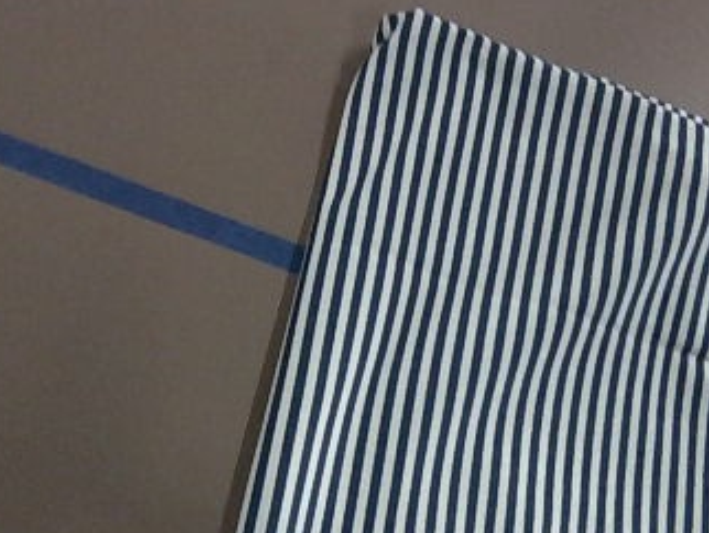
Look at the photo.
depth of the surface at column 404, row 258 = 332 millimetres
the surface at column 450, row 45 camera range = 366 millimetres
distance the surface at column 450, row 45 to the surface at column 611, row 58 = 71 millimetres
the surface at column 373, row 168 observed depth = 344 millimetres
the surface at column 611, row 58 camera distance = 395 millimetres
range the surface at column 373, row 168 to the surface at column 131, row 199 = 78 millimetres
the surface at column 707, row 109 distance to camera = 397 millimetres
